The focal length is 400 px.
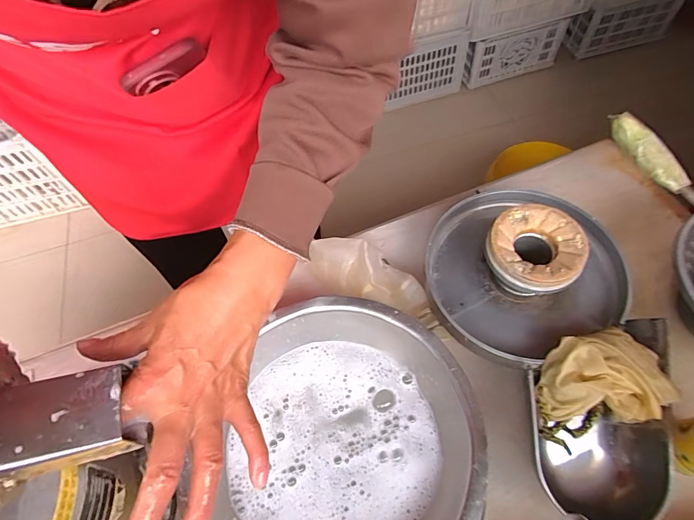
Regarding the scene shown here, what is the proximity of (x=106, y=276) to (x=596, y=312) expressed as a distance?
1.350 m

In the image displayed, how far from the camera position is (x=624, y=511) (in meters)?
0.399

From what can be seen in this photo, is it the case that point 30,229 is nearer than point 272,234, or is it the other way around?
point 272,234

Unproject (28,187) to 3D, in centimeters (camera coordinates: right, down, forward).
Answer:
(-99.7, -22.6, 127.1)

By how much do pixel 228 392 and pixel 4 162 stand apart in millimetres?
1331

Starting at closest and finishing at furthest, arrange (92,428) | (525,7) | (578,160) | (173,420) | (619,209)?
(92,428)
(173,420)
(619,209)
(578,160)
(525,7)

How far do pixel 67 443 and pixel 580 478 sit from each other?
19.33 inches

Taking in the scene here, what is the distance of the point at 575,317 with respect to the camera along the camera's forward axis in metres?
0.492

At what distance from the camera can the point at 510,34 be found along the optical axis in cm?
141.8

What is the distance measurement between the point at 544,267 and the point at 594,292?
5.04 inches

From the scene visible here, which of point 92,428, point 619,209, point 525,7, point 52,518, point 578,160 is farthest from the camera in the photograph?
point 525,7

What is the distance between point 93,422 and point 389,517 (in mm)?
334

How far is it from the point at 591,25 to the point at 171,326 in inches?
73.89

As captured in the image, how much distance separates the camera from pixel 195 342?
0.259 metres

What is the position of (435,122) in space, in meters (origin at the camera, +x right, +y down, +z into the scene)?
(0.434, -0.670, 1.936)

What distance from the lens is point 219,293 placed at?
266mm

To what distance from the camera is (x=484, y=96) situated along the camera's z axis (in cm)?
184.4

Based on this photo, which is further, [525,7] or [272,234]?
[525,7]

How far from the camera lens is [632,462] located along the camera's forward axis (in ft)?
1.387

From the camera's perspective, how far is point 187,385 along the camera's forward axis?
0.255m

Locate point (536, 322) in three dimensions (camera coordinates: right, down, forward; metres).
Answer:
(0.239, 0.079, 0.495)

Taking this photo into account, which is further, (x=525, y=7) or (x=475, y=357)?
(x=525, y=7)

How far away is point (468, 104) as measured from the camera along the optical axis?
1.879 meters
